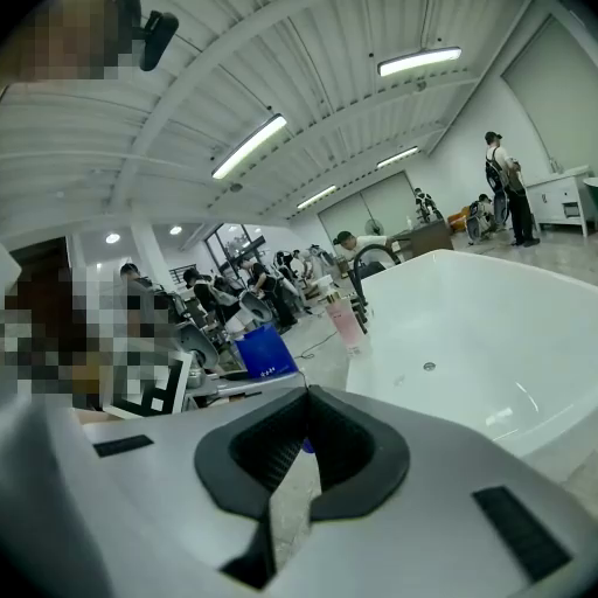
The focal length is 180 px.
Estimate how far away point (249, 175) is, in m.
2.641
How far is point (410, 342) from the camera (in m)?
1.093
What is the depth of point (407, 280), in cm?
126.9
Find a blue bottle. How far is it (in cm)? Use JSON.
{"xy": [264, 350], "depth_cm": 19.3}
